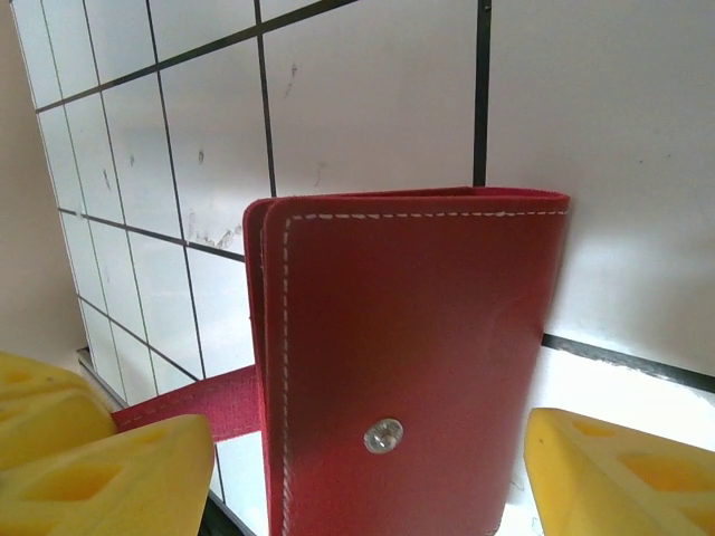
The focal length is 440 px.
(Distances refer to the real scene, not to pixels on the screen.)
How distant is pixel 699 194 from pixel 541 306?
0.041m

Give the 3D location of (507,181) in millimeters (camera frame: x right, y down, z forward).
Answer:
(41, -25, 118)

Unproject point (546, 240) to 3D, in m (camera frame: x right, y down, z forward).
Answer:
(0.045, -0.008, 0.104)

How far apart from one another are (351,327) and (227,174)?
161 millimetres

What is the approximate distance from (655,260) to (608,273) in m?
0.010

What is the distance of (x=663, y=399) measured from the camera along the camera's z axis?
10.4cm

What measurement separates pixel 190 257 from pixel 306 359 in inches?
8.42

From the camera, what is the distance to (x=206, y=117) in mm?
219

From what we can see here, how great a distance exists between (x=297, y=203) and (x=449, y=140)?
7.6 cm

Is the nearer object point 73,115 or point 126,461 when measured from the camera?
point 126,461

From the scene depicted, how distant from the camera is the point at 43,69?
1.314ft

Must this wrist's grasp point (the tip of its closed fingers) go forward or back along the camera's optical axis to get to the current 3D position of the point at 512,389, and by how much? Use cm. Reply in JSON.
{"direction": "forward", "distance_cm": 2.4}

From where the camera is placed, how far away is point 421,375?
9.6 cm

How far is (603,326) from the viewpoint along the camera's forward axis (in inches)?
4.31

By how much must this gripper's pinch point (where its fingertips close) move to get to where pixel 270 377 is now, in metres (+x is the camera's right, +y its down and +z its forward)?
(-0.017, -0.016, -0.016)

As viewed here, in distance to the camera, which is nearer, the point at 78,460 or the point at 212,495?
the point at 78,460

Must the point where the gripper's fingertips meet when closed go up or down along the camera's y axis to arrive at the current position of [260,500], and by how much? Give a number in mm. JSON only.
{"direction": "down", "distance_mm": 112}

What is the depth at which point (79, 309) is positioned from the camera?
552 millimetres

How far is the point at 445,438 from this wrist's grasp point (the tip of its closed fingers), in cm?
2.5

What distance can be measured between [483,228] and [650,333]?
5.0cm

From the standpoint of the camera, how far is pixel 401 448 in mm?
101

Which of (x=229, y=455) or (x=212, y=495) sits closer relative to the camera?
(x=229, y=455)

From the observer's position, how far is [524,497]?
138mm

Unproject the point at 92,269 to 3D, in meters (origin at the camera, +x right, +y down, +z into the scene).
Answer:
(-0.268, -0.003, 0.443)

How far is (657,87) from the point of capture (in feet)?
0.299

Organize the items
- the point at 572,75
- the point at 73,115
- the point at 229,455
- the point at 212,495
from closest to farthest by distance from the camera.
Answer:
the point at 572,75 < the point at 229,455 < the point at 212,495 < the point at 73,115

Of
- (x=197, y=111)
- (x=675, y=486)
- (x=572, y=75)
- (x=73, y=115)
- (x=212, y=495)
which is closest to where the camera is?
(x=675, y=486)
